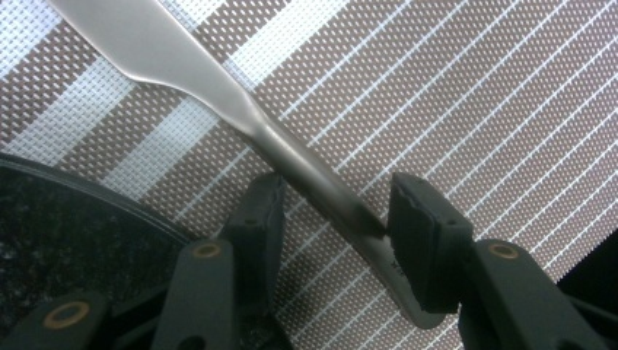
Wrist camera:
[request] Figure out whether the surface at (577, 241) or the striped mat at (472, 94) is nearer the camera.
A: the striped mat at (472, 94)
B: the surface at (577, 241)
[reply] A: the striped mat at (472, 94)
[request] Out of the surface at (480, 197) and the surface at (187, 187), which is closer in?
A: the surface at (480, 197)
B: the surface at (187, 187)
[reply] B: the surface at (187, 187)
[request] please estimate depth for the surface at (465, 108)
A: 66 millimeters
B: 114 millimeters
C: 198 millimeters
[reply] B: 114 millimeters
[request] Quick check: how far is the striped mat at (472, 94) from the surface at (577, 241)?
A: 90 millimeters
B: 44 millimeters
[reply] A: 90 millimeters
